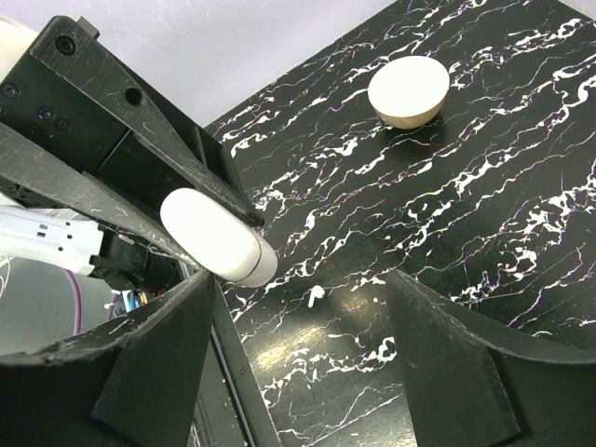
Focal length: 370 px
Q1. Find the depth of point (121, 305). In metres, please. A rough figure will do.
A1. 0.62 metres

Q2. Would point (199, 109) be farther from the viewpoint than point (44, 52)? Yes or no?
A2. yes

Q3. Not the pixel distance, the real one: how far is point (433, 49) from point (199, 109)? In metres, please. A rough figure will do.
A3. 0.45 metres

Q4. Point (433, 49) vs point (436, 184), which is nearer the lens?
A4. point (436, 184)

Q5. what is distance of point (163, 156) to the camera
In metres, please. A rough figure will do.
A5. 0.16 metres

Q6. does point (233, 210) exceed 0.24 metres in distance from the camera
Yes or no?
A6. no

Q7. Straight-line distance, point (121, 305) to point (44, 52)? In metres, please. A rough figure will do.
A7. 0.55 metres

